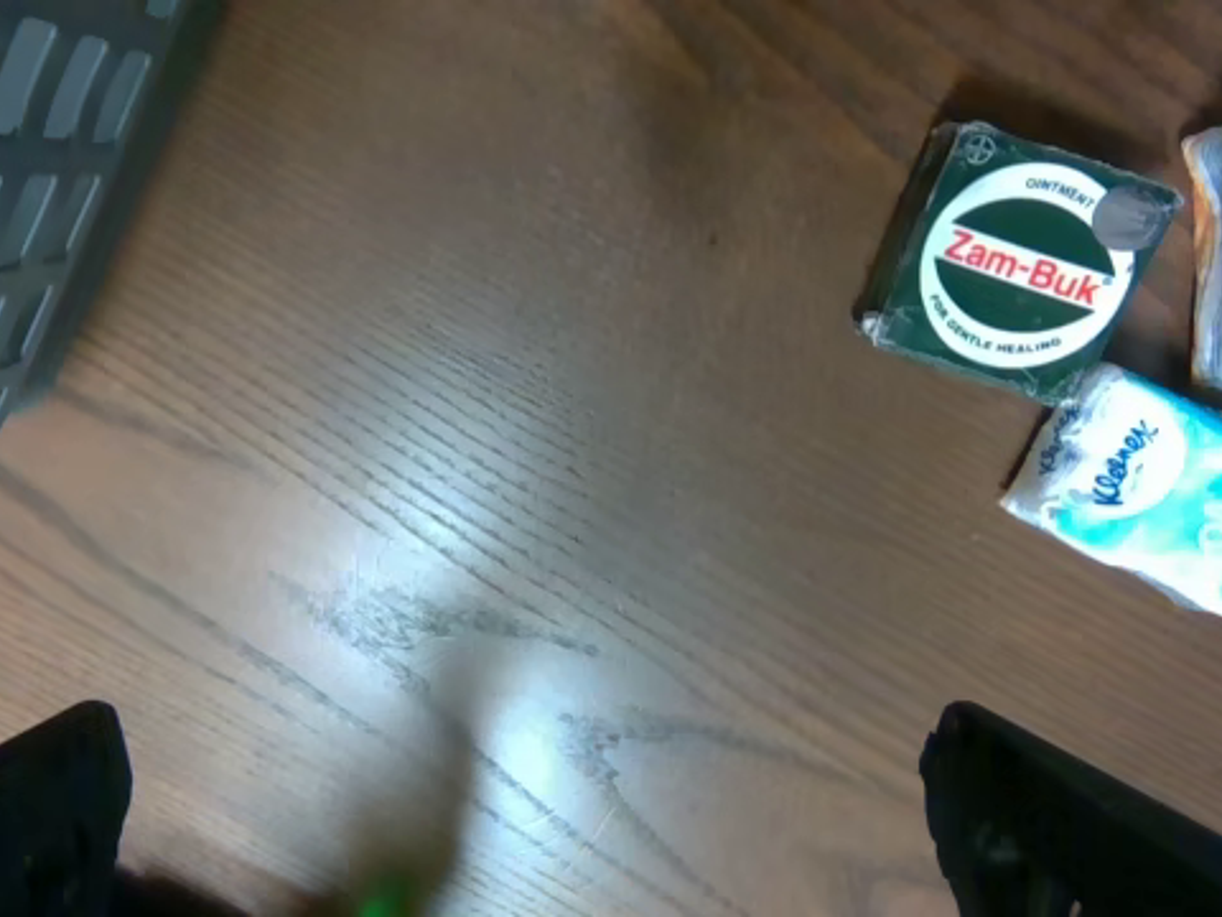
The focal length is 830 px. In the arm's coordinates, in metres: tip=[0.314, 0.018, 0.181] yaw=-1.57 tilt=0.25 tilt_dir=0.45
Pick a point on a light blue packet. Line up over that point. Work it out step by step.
Light blue packet: pixel (1169, 487)
Spot straight below the gripper: (576, 429)
Offset right in the image: about 0.170 m
Offset up in the image: about -0.004 m
Image right, in the arm's axes = (cos(yaw), sin(yaw)) = (cos(-1.57), sin(-1.57)) = (0.001, -1.000)
Image up, in the arm's axes = (-sin(yaw), cos(yaw)) = (1.000, 0.001)
Move = offset right * image right + offset up * image up = 0.170 * (0.001, -1.000) + (-0.004) * (1.000, 0.001) = (-0.004, -0.170) m
New position = tip + move = (0.314, 0.018) + (-0.004, -0.170) = (0.310, -0.152) m
Distance to move = sqrt((-0.004)^2 + (-0.170)^2) = 0.170 m
Lined up before the move (within 0.02 m)? 0.170 >= 0.02, so no
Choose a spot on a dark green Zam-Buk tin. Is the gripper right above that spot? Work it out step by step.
Dark green Zam-Buk tin: pixel (1024, 240)
Spot straight below the gripper: (576, 429)
Offset right in the image: about 0.123 m
Offset up in the image: about 0.064 m
Image right, in the arm's axes = (cos(yaw), sin(yaw)) = (cos(-1.57), sin(-1.57)) = (0.001, -1.000)
Image up, in the arm's axes = (-sin(yaw), cos(yaw)) = (1.000, 0.001)
Move = offset right * image right + offset up * image up = 0.123 * (0.001, -1.000) + 0.064 * (1.000, 0.001) = (0.064, -0.123) m
New position = tip + move = (0.314, 0.018) + (0.064, -0.123) = (0.378, -0.105) m
Distance to move = sqrt(0.064^2 + (-0.123)^2) = 0.139 m
Lined up (within 0.02 m)? 0.139 >= 0.02, so no
